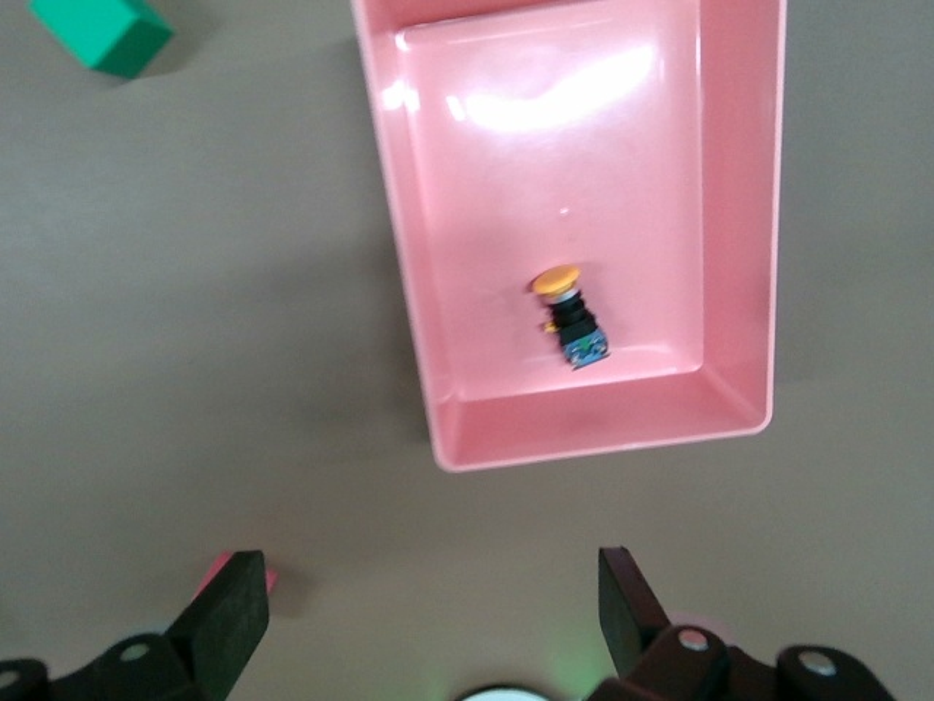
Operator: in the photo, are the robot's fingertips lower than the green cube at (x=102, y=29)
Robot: yes
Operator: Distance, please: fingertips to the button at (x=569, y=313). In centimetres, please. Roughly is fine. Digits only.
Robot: 31
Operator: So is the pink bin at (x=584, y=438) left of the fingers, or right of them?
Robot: right
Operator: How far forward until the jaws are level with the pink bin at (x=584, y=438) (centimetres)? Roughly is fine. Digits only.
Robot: 26
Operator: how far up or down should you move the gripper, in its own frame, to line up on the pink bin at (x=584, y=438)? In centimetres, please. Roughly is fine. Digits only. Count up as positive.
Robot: -4
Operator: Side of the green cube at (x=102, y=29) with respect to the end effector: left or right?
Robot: left
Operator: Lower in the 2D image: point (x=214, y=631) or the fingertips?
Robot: point (x=214, y=631)
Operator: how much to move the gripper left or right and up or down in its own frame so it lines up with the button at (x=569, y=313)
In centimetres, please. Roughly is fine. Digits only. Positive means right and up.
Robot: [9, 6]
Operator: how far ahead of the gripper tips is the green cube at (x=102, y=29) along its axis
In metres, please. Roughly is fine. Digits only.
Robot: 0.23
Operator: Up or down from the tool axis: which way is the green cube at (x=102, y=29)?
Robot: up
